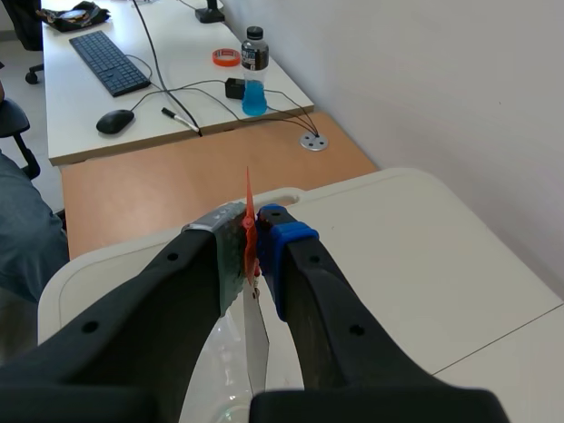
How far back from the lens is pixel x=510, y=246, in m?

0.605

distance camera pixel x=83, y=79
I need it in m.

1.056

Which is closer to where the photo was taken from, pixel x=191, y=238 or pixel x=307, y=152?

pixel x=191, y=238

How far away from the viewer does pixel x=35, y=258 sit, in m?

0.953

How much distance separates the camera from pixel x=308, y=54, in m?

1.038

How much distance separates the camera from pixel x=517, y=125, in m?

0.537

How far apart, point to point, are pixel x=83, y=79 and pixel x=510, y=246, in m?

1.181

